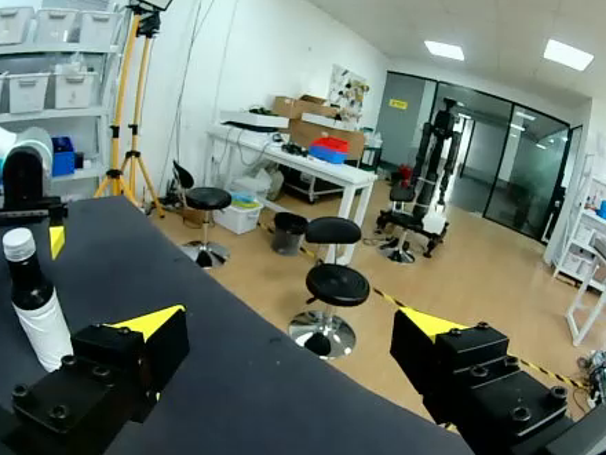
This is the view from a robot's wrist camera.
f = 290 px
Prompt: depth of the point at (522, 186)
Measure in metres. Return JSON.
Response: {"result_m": 4.12}

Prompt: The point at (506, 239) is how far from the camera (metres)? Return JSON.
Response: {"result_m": 3.89}

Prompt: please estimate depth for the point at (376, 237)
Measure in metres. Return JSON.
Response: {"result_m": 3.01}

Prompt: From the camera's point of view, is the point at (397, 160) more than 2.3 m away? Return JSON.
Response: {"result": true}

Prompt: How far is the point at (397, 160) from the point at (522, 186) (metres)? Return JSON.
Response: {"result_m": 2.58}

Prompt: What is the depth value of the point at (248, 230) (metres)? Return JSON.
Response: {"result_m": 2.54}

